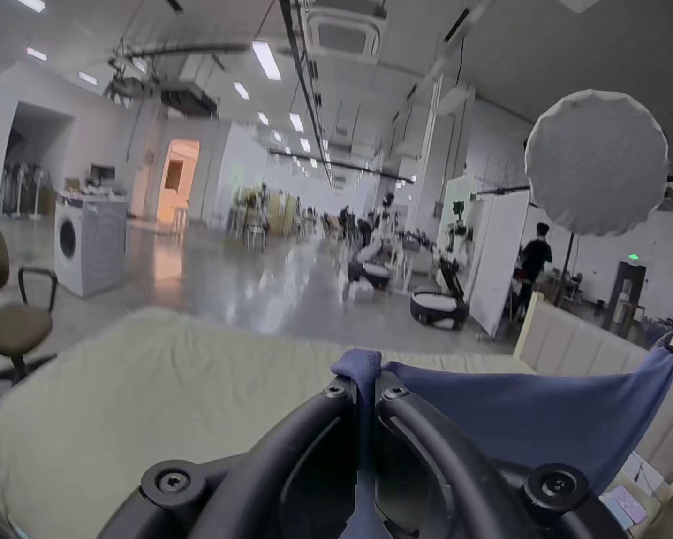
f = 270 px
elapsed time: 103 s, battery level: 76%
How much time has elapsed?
The elapsed time is 103 seconds.
Is it point x=490, y=209 or point x=150, y=241 that's farther from the camera?
The more distant is point x=150, y=241.
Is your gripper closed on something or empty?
Closed on blue fabric
If you measured from the camera, would point x=271, y=368 or point x=230, y=79 be closer?
Going with point x=271, y=368.
Identify whichever of point x=180, y=134 and point x=266, y=275 lies farther from the camera.
Point x=180, y=134 is the more distant one.
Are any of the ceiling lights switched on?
Yes, several ceiling lights are on.
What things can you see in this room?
I can see a bed, a blue cloth, an office chair, a white washing machine, a round pale disc-shaped object, a person in dark clothes and ceiling lights.
What is the depth value of the bed @ x=160, y=383 in meters? A rough figure will do.
Maybe 0.7 m.
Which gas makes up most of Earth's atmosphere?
Nitrogen
